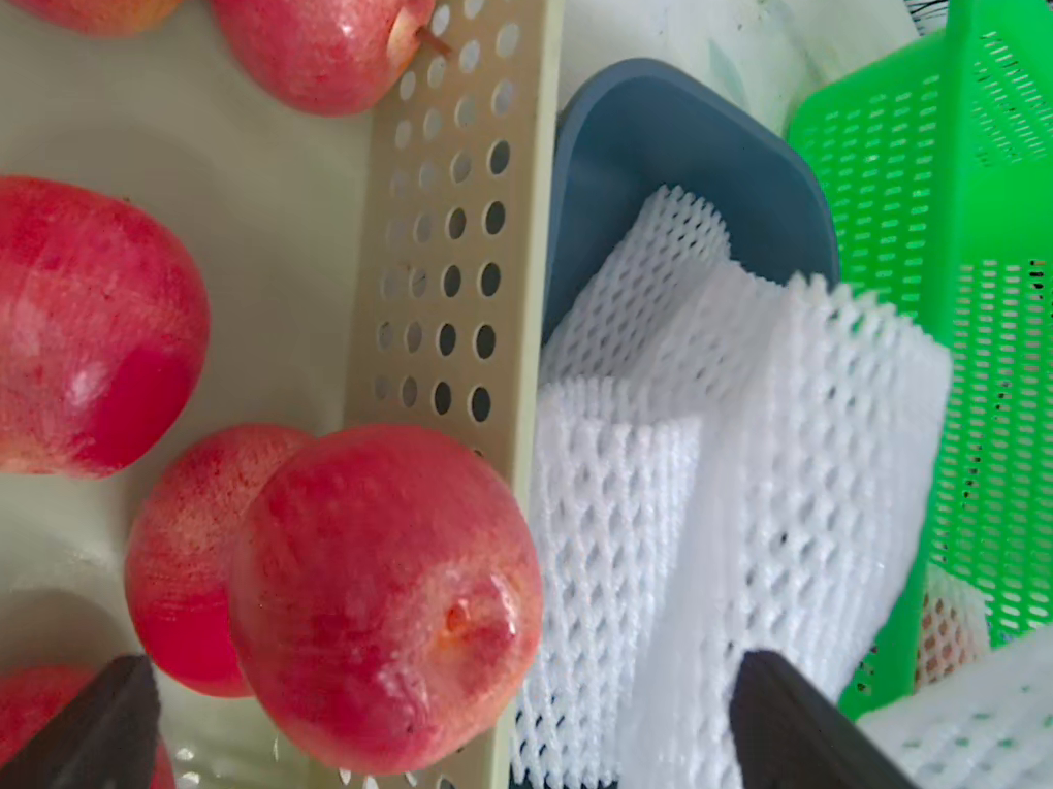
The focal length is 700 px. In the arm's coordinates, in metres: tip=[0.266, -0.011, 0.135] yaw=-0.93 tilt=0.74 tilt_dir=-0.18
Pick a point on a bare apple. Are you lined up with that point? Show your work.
Bare apple: pixel (385, 594)
Spot straight below the gripper: (378, 634)
Error right in the picture ~ 0.001 m
Error up in the picture ~ 0.005 m
Picture right, in the arm's axes = (cos(yaw), sin(yaw)) = (cos(-0.93), sin(-0.93)) = (0.598, -0.802)
Picture up, in the arm's axes = (-sin(yaw), cos(yaw)) = (0.802, 0.598)
Move = error right * picture right + error up * picture up = 0.001 * (0.598, -0.802) + 0.005 * (0.802, 0.598) = (0.005, 0.002) m
Goal = tip + move = (0.266, -0.011) + (0.005, 0.002) = (0.271, -0.009) m
Length of the move = sqrt(0.005**2 + 0.002**2) = 0.005 m
Lined up (within 0.02 m)? 0.005 < 0.02, so yes
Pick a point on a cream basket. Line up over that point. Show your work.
Cream basket: pixel (455, 243)
Spot straight below the gripper: (378, 634)
Error right in the picture ~ 0.052 m
Error up in the picture ~ 0.067 m
Picture right, in the arm's axes = (cos(yaw), sin(yaw)) = (cos(-0.93), sin(-0.93)) = (0.598, -0.802)
Picture up, in the arm's axes = (-sin(yaw), cos(yaw)) = (0.802, 0.598)
Move = error right * picture right + error up * picture up = 0.052 * (0.598, -0.802) + 0.067 * (0.802, 0.598) = (0.085, -0.002) m
Goal = tip + move = (0.266, -0.011) + (0.085, -0.002) = (0.351, -0.013) m
Length of the move = sqrt(0.085**2 + (-0.002)**2) = 0.085 m
Lined up before moving (within 0.02 m)? 0.085 >= 0.02, so no
